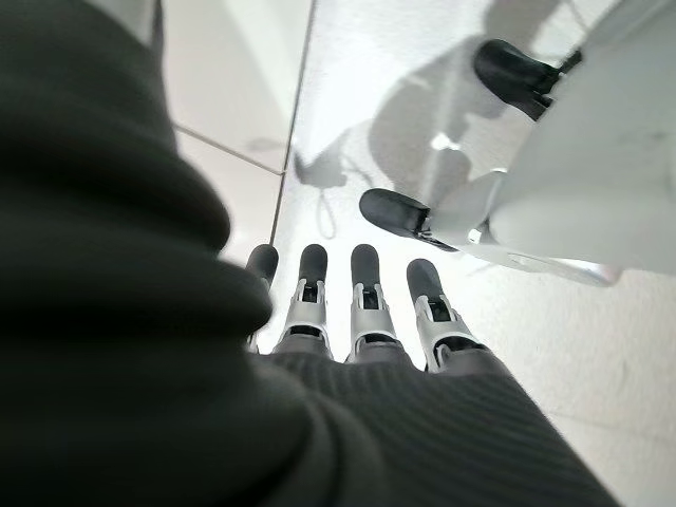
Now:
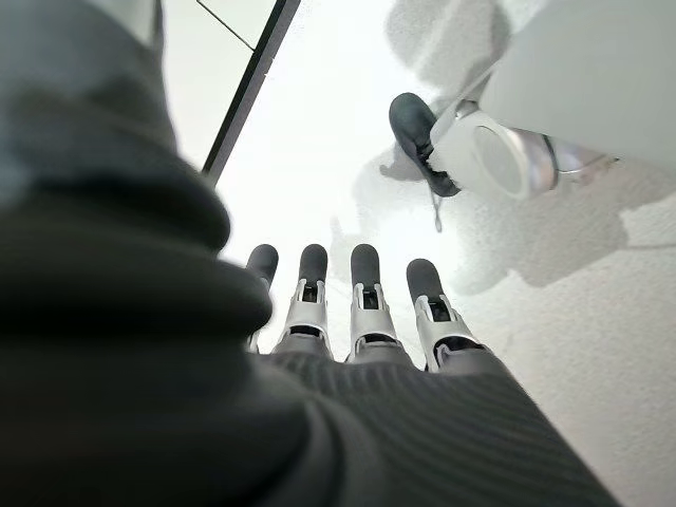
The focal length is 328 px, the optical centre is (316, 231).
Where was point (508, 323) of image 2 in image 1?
[612, 353]
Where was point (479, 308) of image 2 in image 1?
[581, 349]
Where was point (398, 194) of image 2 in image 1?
[460, 262]
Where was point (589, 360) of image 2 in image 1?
out of view
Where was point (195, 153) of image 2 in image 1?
hidden
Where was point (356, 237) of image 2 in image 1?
hidden
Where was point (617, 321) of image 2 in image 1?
out of view
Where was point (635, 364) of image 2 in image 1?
out of view
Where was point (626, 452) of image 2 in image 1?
out of view
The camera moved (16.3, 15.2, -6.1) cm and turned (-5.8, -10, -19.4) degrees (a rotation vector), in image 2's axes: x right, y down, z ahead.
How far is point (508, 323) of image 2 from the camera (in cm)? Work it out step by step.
In image 1: (612, 353)
Lens distortion: too large to triangulate
Estimated depth ≈ 53.6 cm
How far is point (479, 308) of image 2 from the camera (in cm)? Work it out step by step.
In image 1: (581, 349)
Lens distortion: too large to triangulate
Estimated depth ≈ 54.4 cm
